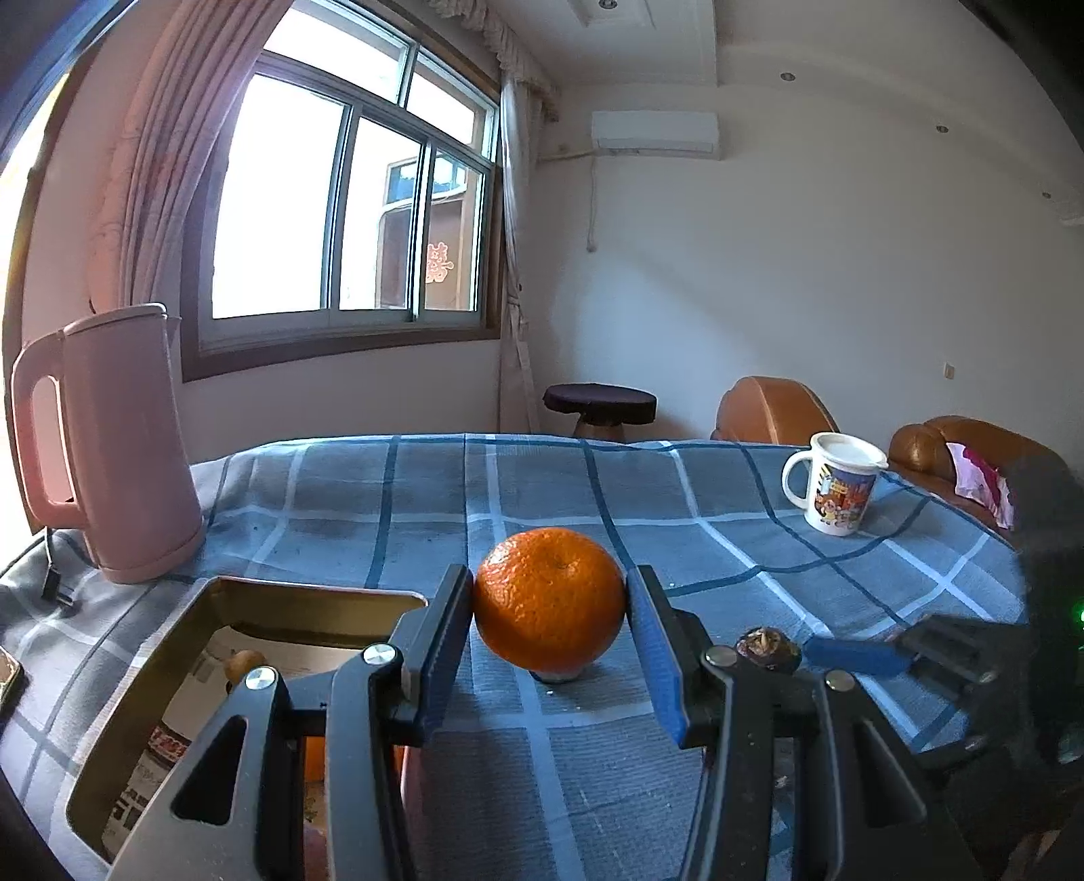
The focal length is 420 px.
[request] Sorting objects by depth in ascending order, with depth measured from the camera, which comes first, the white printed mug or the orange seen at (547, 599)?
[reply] The orange
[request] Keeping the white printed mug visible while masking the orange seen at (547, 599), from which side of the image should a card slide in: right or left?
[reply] Left
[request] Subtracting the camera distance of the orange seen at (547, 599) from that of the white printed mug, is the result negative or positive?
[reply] Positive
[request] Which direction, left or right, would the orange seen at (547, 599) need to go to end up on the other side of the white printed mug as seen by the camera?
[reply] Right
